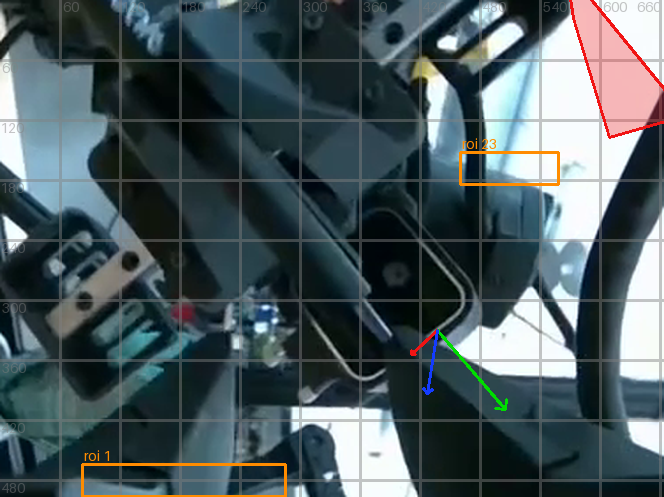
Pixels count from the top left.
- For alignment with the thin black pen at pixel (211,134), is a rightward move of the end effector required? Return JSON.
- {"answer": false}
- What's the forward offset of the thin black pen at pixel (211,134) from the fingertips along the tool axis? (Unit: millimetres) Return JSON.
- {"answer_mm": 22}
